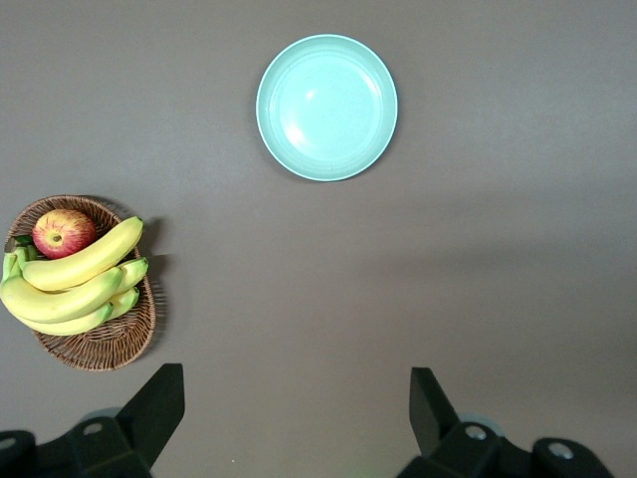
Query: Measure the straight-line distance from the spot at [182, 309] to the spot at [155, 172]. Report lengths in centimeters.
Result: 21.8 centimeters
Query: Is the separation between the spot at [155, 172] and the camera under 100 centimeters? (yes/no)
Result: yes
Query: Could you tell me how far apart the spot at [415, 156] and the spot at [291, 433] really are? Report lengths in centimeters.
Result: 50.2 centimeters
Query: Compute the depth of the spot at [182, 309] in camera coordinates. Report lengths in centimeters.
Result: 62.1 centimeters
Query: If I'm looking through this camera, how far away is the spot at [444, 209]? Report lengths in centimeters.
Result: 58.9 centimeters
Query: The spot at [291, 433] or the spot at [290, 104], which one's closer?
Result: the spot at [290, 104]
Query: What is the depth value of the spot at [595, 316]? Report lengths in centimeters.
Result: 61.7 centimeters
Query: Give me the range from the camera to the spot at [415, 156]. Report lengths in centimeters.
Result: 57.7 centimeters
